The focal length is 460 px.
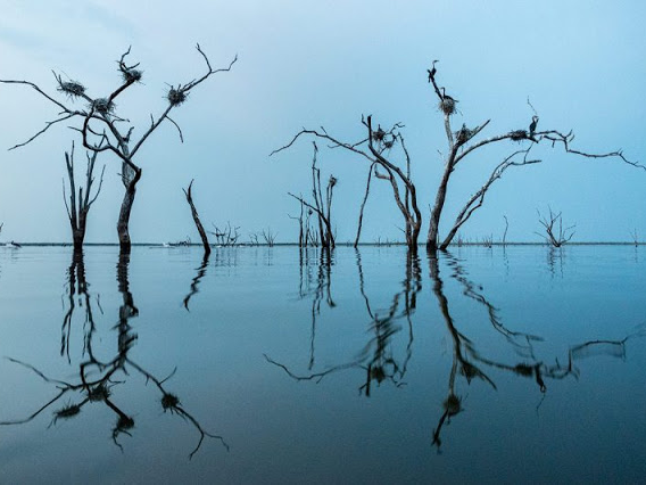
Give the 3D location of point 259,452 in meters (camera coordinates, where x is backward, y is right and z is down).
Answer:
(-0.78, -0.11, 0.36)

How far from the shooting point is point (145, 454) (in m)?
0.78

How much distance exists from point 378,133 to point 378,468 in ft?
45.3

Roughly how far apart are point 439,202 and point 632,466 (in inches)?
496

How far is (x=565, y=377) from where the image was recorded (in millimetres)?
1196

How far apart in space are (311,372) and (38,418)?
0.64 m

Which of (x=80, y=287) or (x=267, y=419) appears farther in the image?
(x=80, y=287)

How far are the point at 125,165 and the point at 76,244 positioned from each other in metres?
3.60

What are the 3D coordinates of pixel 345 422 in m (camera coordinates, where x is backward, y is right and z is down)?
(-0.90, 0.04, 0.35)

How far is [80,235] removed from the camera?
1519 cm

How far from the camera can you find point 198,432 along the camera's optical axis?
87cm

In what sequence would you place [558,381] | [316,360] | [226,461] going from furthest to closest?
[316,360] → [558,381] → [226,461]

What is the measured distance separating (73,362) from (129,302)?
1.46 meters

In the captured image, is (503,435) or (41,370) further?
(41,370)

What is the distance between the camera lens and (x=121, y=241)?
14.0 meters

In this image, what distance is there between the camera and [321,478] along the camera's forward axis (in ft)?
2.31

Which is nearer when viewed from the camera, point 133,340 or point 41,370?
point 41,370

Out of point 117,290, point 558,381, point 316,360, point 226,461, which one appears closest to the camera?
point 226,461

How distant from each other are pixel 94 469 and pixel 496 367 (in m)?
1.01

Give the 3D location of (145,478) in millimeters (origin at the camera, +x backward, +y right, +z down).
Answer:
(-706, -276, 366)

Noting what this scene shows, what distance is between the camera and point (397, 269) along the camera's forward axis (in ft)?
20.6

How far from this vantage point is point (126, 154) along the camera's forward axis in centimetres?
1356

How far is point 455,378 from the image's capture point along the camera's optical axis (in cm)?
119
